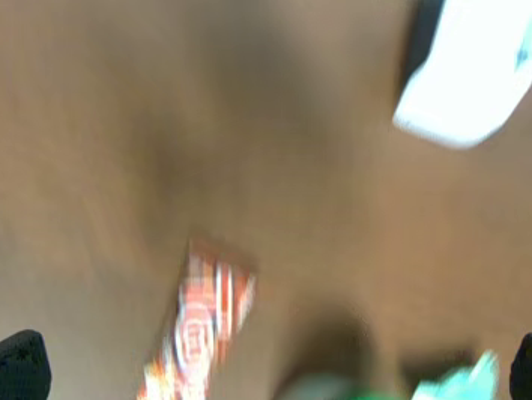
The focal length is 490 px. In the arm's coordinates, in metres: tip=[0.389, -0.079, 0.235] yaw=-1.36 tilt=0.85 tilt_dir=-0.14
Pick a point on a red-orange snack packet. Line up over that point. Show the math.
Red-orange snack packet: pixel (218, 283)
Where the gripper would land: (138, 352)
Offset right in the image ≈ 0.051 m
Offset up in the image ≈ 0.046 m
Image right, in the arm's axes = (cos(yaw), sin(yaw)) = (cos(-1.36), sin(-1.36)) = (0.209, -0.978)
Image up, in the arm's axes = (-sin(yaw), cos(yaw)) = (0.978, 0.209)
Move = offset right × image right + offset up × image up = 0.051 × (0.209, -0.978) + 0.046 × (0.978, 0.209) = (0.056, -0.040) m
Target = tip + move = (0.389, -0.079) + (0.056, -0.040) = (0.445, -0.119) m
Length of the move = √(0.056² + (-0.040)²) = 0.069 m
Lined up already (within 0.02 m)? 0.069 ≥ 0.02, so no
